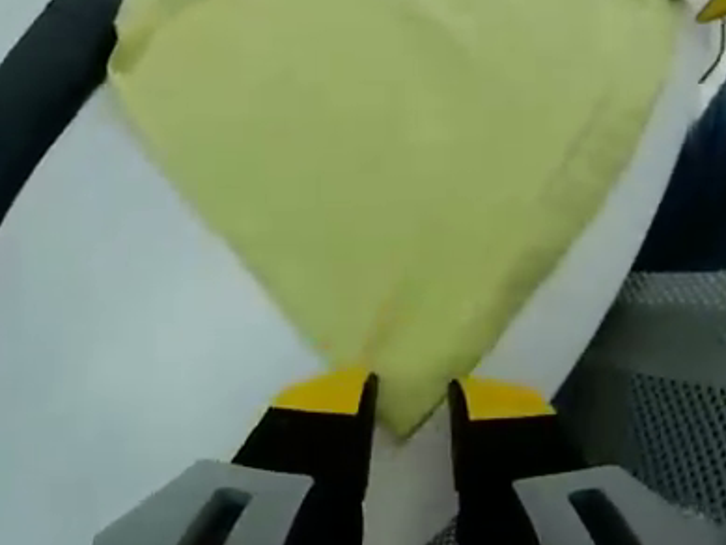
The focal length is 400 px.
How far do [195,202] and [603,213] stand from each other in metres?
0.176

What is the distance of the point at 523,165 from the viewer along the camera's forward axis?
15.6 cm

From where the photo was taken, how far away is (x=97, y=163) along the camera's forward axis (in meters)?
0.154

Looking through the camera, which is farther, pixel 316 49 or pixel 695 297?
pixel 316 49

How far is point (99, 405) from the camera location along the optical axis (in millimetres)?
130

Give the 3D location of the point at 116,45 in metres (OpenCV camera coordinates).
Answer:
(-0.146, -0.119, 0.166)

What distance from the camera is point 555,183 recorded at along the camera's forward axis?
154mm

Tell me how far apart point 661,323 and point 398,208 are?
120mm

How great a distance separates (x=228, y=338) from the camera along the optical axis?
139 millimetres

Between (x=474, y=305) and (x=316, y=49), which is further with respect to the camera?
(x=316, y=49)

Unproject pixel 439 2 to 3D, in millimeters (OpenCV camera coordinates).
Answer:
(40, -147, 179)

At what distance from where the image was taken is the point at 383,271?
0.145 metres

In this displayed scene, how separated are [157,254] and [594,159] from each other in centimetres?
19.7

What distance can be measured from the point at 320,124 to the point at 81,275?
0.414 ft

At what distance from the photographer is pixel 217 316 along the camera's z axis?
5.52 inches

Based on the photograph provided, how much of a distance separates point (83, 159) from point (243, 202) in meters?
0.095

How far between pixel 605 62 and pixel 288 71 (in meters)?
0.178

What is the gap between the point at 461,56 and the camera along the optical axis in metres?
0.169

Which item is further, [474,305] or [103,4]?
[103,4]

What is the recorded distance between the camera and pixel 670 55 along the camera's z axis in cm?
18.0

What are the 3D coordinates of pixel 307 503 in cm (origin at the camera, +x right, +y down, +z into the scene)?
(-1.1, 4.1, 6.1)
